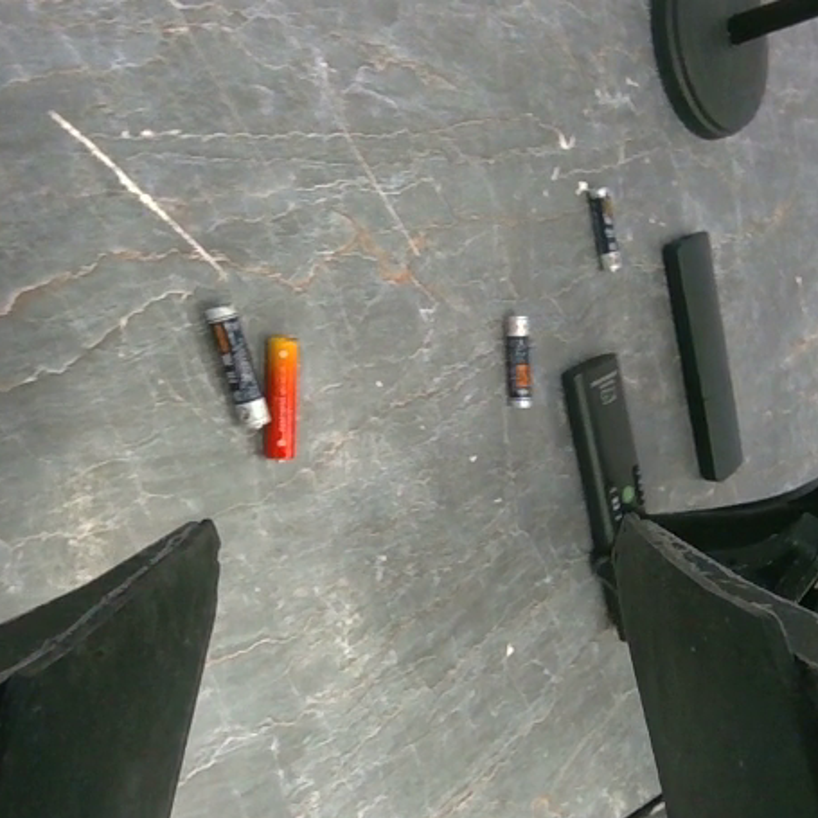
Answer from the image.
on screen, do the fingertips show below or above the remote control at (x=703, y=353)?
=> Below
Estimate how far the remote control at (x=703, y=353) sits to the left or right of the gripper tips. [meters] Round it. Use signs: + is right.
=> 0.17
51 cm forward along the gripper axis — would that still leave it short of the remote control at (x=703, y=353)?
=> No
